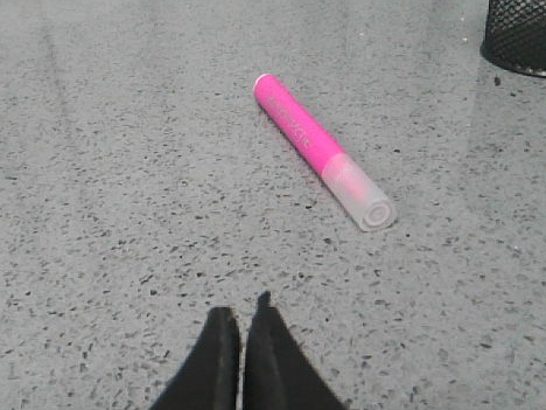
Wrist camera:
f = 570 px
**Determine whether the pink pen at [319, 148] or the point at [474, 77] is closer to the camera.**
pink pen at [319, 148]

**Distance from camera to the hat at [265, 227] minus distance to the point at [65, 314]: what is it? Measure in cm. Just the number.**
not visible

